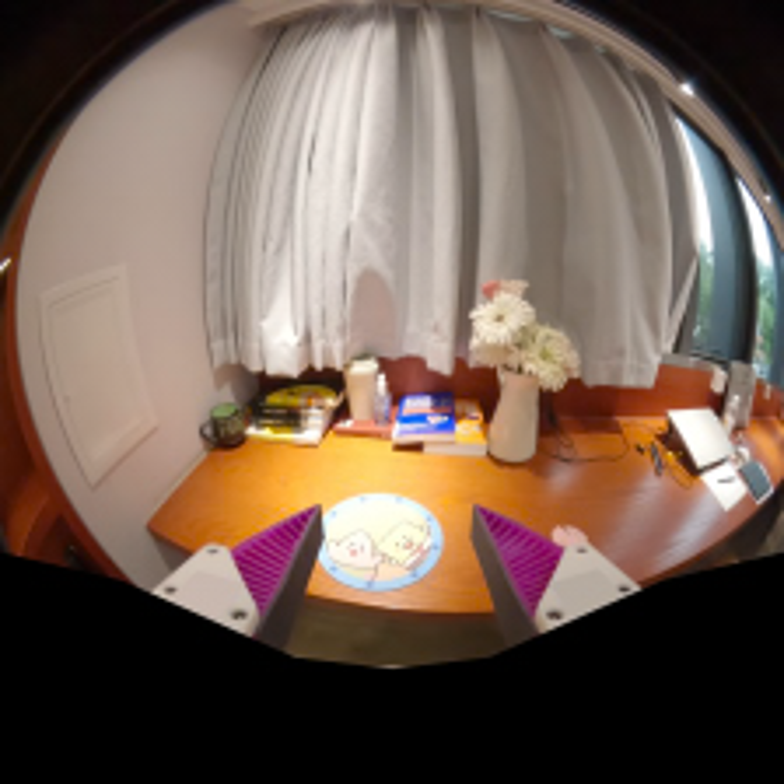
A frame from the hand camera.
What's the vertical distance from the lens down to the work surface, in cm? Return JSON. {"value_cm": 43.8}
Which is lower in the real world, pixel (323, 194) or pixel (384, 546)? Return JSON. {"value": "pixel (384, 546)"}
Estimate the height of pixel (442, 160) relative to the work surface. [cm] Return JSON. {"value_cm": 65.2}
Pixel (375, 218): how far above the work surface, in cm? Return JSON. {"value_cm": 51.8}
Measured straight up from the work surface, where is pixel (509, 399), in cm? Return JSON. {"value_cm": 14.5}
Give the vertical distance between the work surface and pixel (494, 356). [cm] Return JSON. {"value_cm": 24.9}
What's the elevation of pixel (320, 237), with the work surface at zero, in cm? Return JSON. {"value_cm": 48.4}
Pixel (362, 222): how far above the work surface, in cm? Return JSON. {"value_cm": 51.1}
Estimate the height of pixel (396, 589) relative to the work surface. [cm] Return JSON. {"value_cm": 0.0}
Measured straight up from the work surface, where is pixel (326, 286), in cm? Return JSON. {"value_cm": 37.6}
